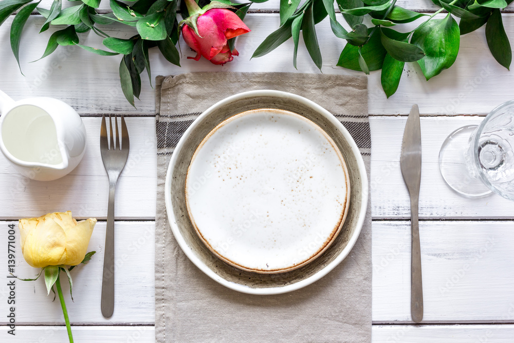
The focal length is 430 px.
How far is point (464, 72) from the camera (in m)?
0.46
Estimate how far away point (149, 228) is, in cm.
44.6
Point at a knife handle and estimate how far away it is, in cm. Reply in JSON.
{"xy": [416, 266], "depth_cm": 43.6}
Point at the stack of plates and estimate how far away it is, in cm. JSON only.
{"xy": [265, 192], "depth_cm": 43.4}
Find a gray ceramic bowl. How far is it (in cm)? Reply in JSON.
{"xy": [189, 231], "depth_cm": 43.2}
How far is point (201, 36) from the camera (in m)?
0.41
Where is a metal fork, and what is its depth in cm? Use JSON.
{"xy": [113, 173], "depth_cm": 44.3}
